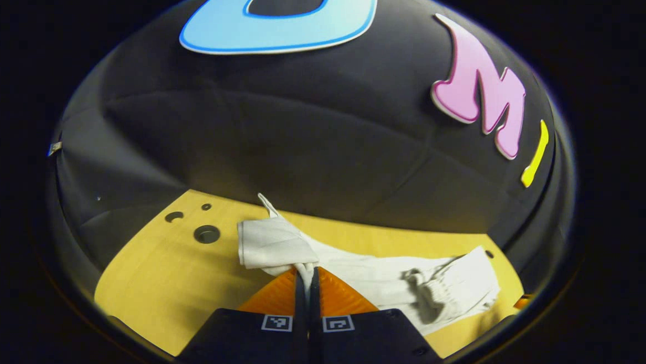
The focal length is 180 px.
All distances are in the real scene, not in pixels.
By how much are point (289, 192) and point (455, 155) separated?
0.33 metres

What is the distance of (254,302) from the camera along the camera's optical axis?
0.235ft

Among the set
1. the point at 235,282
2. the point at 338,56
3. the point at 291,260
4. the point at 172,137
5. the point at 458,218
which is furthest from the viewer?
the point at 458,218

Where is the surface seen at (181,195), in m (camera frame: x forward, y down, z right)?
(0.338, 0.035, -0.351)

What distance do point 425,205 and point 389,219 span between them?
0.308 feet

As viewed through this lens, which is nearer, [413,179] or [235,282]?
[235,282]

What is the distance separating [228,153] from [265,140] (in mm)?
74

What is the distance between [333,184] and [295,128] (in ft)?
0.42

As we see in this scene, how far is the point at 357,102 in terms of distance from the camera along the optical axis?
0.21 metres

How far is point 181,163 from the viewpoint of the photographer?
0.886 ft

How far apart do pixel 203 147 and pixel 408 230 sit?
522 mm

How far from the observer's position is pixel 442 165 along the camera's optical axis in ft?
0.88

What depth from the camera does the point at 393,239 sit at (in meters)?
0.38

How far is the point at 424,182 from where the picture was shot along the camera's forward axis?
0.976 feet

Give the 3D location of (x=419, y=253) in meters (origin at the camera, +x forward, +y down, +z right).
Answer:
(0.340, 0.185, 0.230)

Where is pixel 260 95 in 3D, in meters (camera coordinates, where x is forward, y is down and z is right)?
(0.197, -0.131, -0.079)

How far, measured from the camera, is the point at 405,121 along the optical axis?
0.728 ft

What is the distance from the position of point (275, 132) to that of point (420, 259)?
39.8cm

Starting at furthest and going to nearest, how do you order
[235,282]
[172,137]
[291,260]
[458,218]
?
[458,218] → [172,137] → [235,282] → [291,260]

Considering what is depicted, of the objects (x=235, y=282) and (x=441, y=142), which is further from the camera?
(x=441, y=142)

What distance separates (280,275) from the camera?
0.372 feet

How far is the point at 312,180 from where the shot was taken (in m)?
0.31

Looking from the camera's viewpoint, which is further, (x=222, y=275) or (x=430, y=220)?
(x=430, y=220)
